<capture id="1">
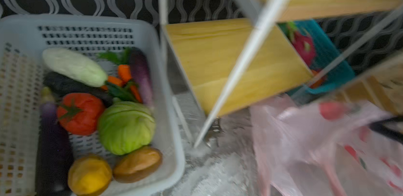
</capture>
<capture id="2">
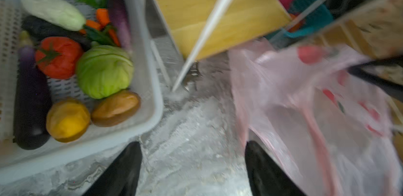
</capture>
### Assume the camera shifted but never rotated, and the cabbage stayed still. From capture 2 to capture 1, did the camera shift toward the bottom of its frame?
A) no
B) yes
A

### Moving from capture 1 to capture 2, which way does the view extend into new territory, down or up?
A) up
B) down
B

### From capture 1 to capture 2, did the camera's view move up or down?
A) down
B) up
A

